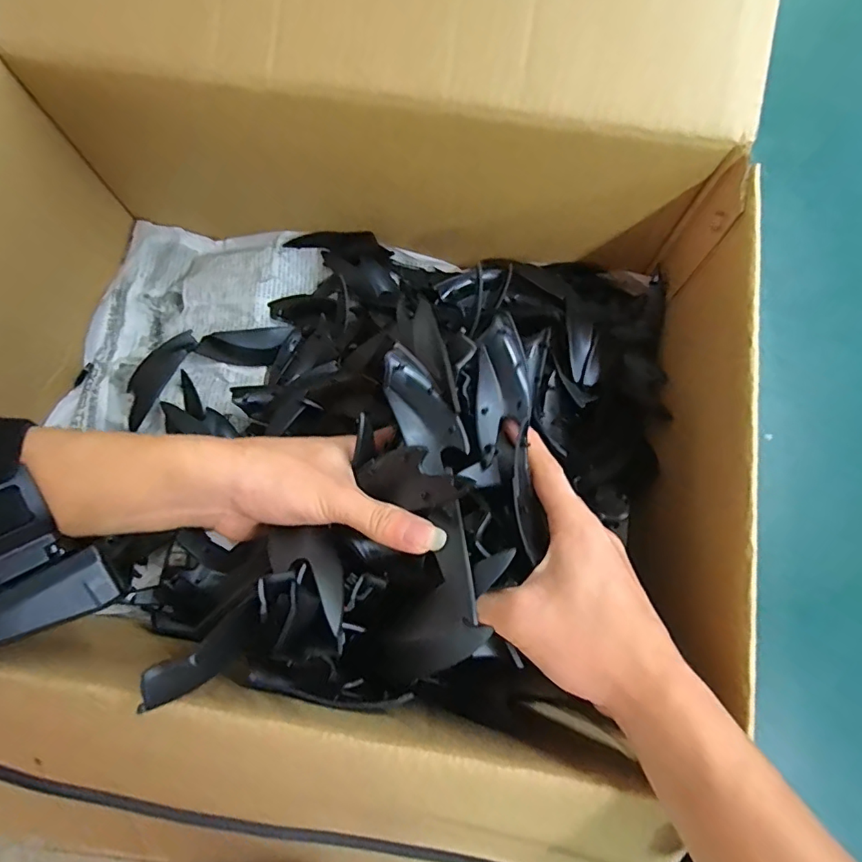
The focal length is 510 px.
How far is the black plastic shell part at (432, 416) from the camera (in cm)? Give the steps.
Opposite edges: (393, 345), (466, 453)
Actual span ≈ 7.4 cm
Apparent span = sqrt((466 - 393)^2 + (453 - 345)^2) = 130 px
Depth = focal length * actual span / apparent span = 510 * 7.4 / 130 = 29.0 cm
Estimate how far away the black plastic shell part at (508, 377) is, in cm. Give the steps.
Opposite edges: (491, 320), (529, 421)
Actual span ≈ 6.5 cm
Apparent span = sqrt((529 - 491)^2 + (421 - 320)^2) = 108 px
Depth = focal length * actual span / apparent span = 510 * 6.5 / 108 = 30.7 cm
